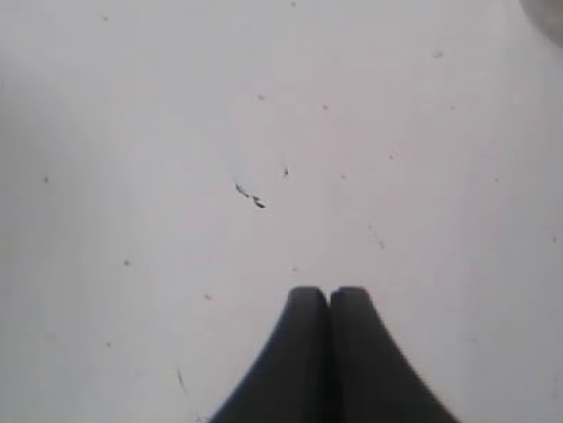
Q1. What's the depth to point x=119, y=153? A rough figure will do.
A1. It's about 28 cm away.

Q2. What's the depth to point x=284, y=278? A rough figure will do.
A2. It's about 26 cm away.

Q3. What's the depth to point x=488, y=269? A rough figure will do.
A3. It's about 25 cm away.

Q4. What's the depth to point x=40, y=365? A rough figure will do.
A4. It's about 26 cm away.

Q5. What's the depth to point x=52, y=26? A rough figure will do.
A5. It's about 29 cm away.

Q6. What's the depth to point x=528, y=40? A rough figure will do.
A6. It's about 27 cm away.

